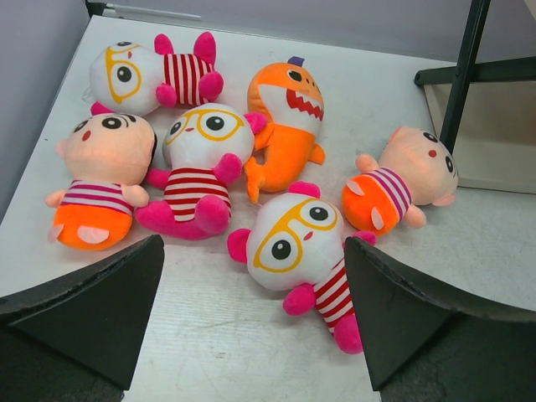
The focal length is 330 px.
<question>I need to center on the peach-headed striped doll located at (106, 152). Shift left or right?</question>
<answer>Left</answer>
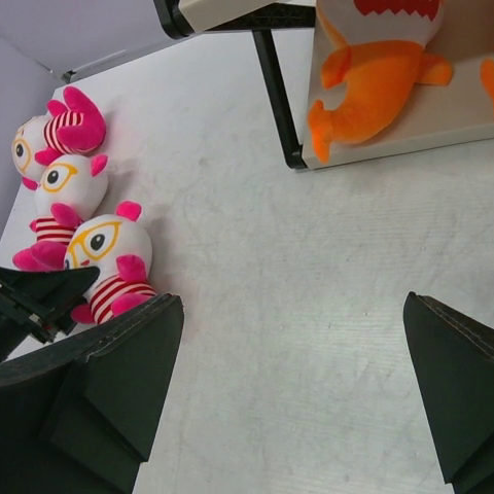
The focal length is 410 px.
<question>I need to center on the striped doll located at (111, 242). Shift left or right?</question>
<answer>Left</answer>
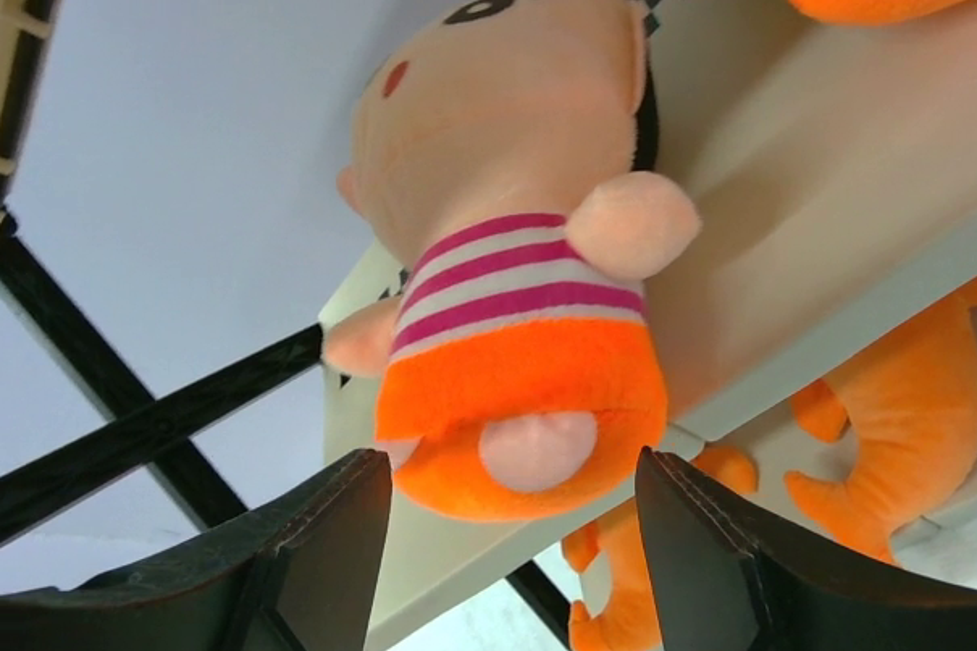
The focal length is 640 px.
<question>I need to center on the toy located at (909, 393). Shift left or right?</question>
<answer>Right</answer>
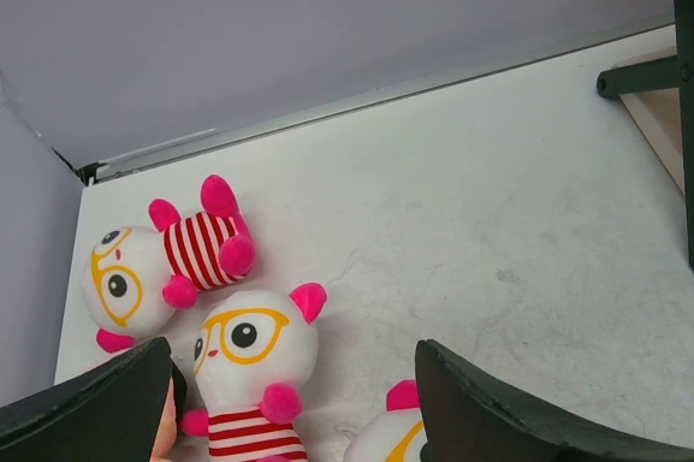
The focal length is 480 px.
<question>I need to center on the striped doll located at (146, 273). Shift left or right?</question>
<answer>Left</answer>
